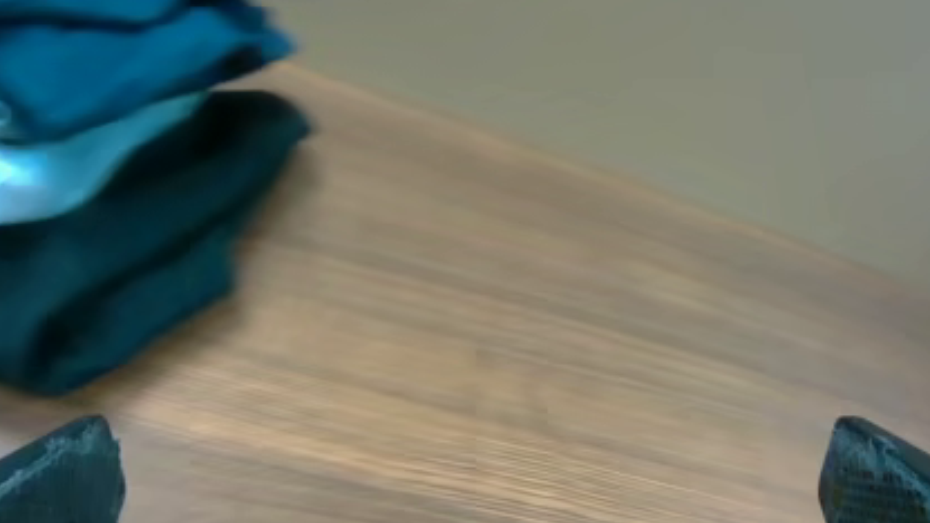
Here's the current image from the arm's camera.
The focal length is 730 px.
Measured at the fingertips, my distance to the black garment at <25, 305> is 21.5 cm.
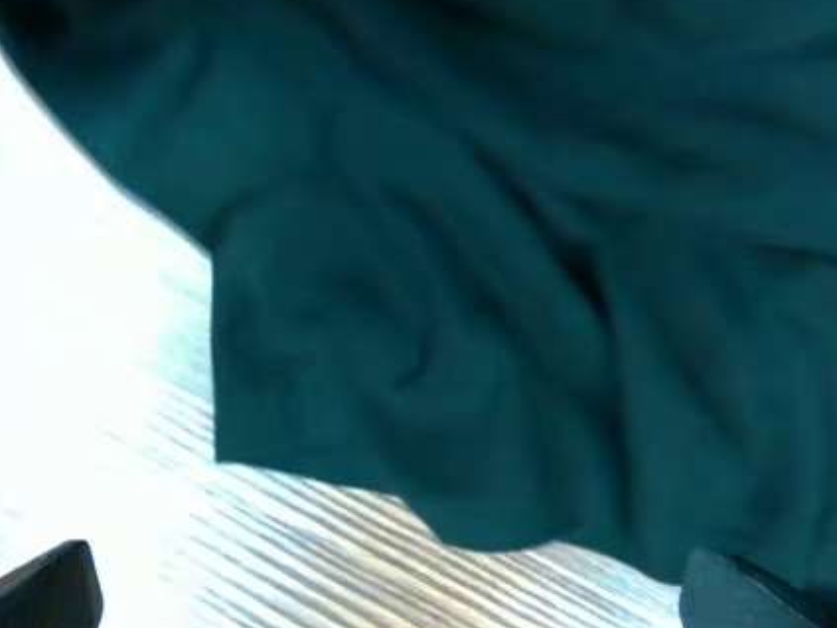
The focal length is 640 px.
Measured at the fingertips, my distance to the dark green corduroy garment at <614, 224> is 16.1 cm.
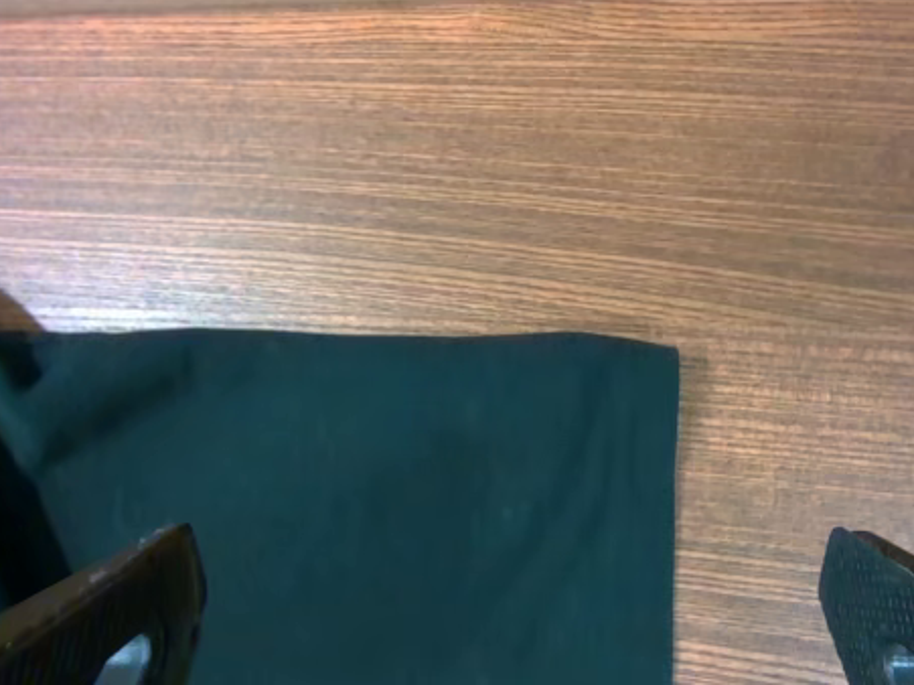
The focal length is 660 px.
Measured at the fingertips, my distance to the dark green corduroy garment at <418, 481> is 13.6 cm.
